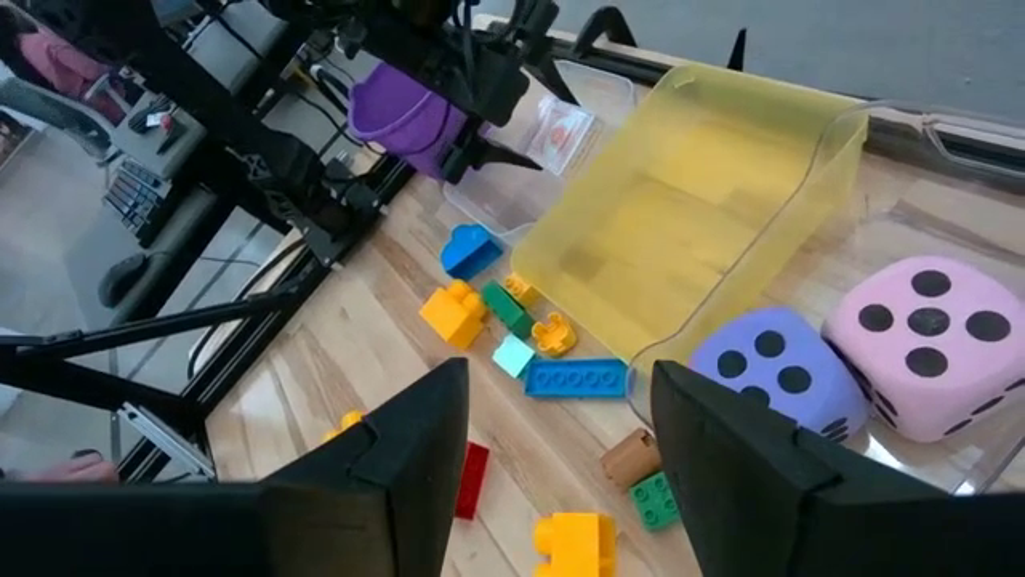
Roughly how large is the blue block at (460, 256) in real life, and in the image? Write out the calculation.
True size ≈ 6.3 cm
Opposite edges: (445, 271), (487, 233)
Size in the image = √((487 - 445)² + (271 - 233)²) = 57 px
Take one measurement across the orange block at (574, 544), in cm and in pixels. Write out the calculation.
True size ≈ 6.0 cm
Opposite edges: (535, 544), (614, 544)
Size in the image = 614 - 535 = 79 px
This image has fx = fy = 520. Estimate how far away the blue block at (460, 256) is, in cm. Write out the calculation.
Distance = focal length · true size / size in the image = 520 · 6.3 / 57 = 57.5 cm
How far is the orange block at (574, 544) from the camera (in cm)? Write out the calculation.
Distance = focal length · true size / size in the image = 520 · 6.0 / 79 = 39.5 cm
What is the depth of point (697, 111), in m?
0.513
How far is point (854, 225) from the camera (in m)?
0.404
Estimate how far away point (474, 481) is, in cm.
46.4
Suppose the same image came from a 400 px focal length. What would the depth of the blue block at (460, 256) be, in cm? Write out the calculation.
Distance = focal length · true size / size in the image = 400 · 6.3 / 57 = 44.2 cm
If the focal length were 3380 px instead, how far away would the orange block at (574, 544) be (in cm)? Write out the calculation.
Distance = focal length · true size / size in the image = 3380 · 6.0 / 79 = 256.7 cm
